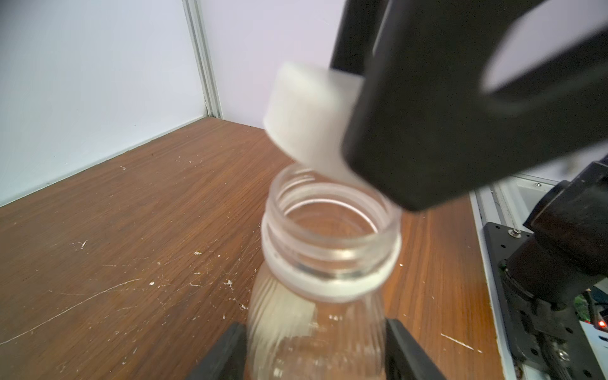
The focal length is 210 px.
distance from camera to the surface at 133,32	45.9 cm
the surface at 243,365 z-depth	8.7 cm
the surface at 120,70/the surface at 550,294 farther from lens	the surface at 120,70
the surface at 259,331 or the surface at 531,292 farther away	the surface at 531,292
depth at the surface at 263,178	42.5 cm
